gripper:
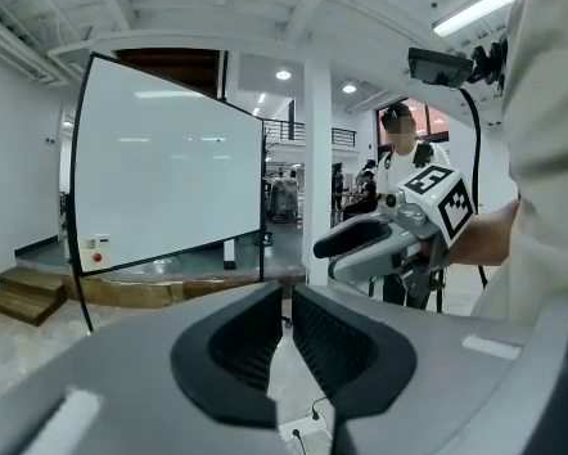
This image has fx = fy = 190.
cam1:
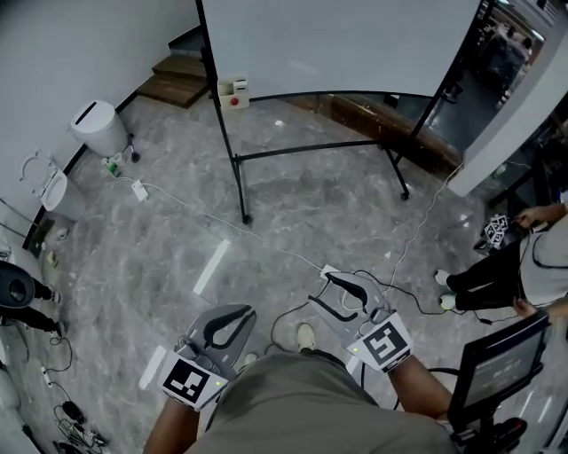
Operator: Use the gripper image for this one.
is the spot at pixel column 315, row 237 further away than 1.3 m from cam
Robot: yes
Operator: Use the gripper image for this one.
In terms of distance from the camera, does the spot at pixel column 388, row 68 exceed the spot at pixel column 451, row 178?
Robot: yes
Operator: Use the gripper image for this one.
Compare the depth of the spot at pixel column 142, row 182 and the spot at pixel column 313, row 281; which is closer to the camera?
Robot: the spot at pixel column 142, row 182
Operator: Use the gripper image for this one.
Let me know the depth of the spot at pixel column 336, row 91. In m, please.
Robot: 5.59 m
